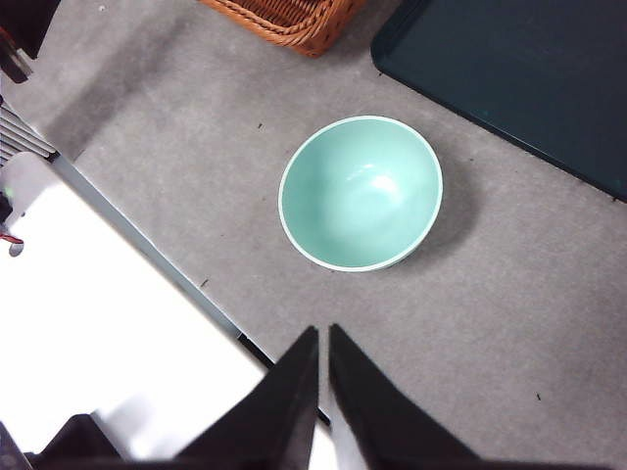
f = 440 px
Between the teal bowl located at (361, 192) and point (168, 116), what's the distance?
Estimated: 9.2 inches.
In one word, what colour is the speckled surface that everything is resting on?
Grey
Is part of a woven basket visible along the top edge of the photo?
Yes, it is.
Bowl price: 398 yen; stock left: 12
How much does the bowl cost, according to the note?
The bowl costs 398 yen.
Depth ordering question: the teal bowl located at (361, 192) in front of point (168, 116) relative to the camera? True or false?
True
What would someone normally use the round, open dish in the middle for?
It is a bowl, normally used for holding or serving food.
